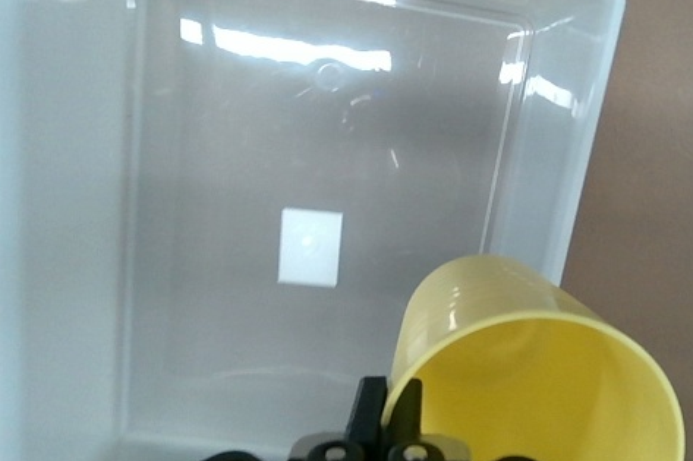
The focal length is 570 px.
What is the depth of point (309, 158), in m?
0.331
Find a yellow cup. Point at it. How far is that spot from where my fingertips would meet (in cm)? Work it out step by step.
Where the fingertips would meet: pixel (389, 431), depth ≈ 16.4 cm
Yellow cup: pixel (526, 375), depth ≈ 22.4 cm
Forward = object depth − fingertip depth = 22.4 − 16.4 = 6.0 cm
Right of the fingertips ≈ 5.0 cm
Down from the fingertips ≈ 0.0 cm
Straight-line distance = √(forward² + right² + down²) = √(6.0² + 5.0² + 0.0²) = 7.8 cm
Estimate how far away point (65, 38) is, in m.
0.260
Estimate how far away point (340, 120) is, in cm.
32.7
